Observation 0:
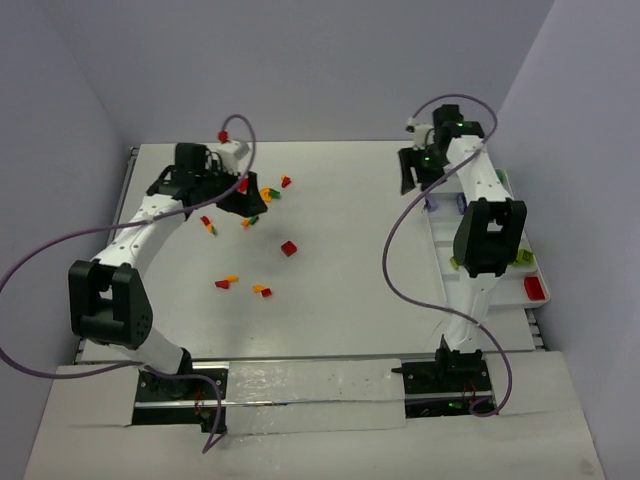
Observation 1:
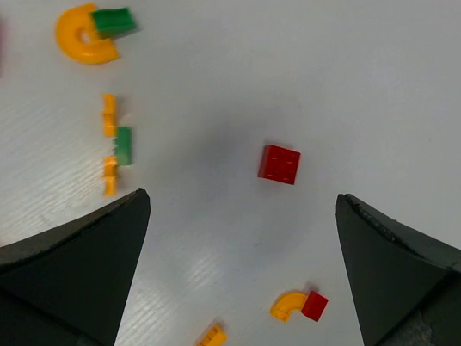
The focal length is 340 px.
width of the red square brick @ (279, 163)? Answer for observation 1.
3.5 cm
